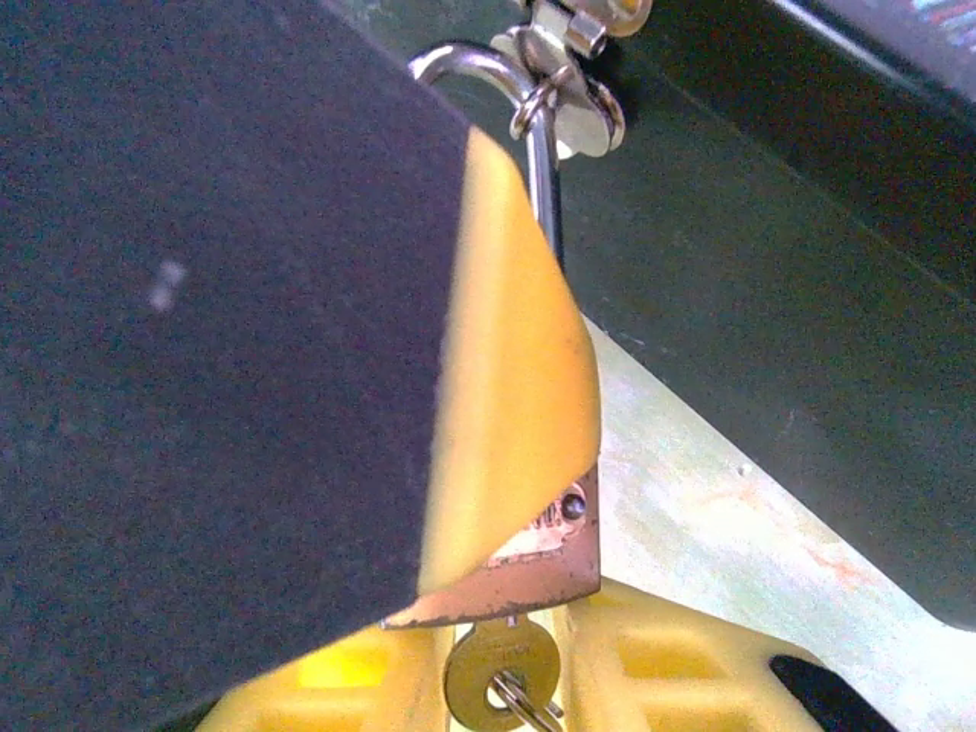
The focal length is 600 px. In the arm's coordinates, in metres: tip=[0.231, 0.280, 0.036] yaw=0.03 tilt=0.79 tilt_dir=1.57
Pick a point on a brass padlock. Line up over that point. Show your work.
Brass padlock: pixel (537, 561)
Going straight down, the gripper lands at: (503, 599)
Offset right in the picture ≈ 0.003 m
Offset up in the picture ≈ 0.005 m
Picture right, in the arm's axes = (cos(yaw), sin(yaw)) = (cos(0.03), sin(0.03)) = (1.000, 0.030)
Picture up, in the arm's axes = (-sin(yaw), cos(yaw)) = (-0.030, 1.000)
Move = offset right × picture right + offset up × picture up = 0.003 × (1.000, 0.030) + 0.005 × (-0.030, 1.000) = (0.003, 0.005) m
Target = tip + move = (0.231, 0.280) + (0.003, 0.005) = (0.234, 0.285) m
Length of the move = √(0.003² + 0.005²) = 0.006 m
Lined up before moving (within 0.02 m)? 0.006 < 0.02, so yes
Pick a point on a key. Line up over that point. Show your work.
Key: pixel (497, 668)
Going straight down, the gripper lands at: (503, 599)
Offset right in the picture ≈ -0.001 m
Offset up in the picture ≈ -0.008 m
Picture right, in the arm's axes = (cos(yaw), sin(yaw)) = (cos(0.03), sin(0.03)) = (1.000, 0.030)
Picture up, in the arm's axes = (-sin(yaw), cos(yaw)) = (-0.030, 1.000)
Move = offset right × picture right + offset up × picture up = -0.001 × (1.000, 0.030) + (-0.008) × (-0.030, 1.000) = (-0.001, -0.008) m
Target = tip + move = (0.231, 0.280) + (-0.001, -0.008) = (0.230, 0.272) m
Length of the move = √((-0.001)² + (-0.008)²) = 0.008 m
Lined up before moving (within 0.02 m)? 0.008 < 0.02, so yes
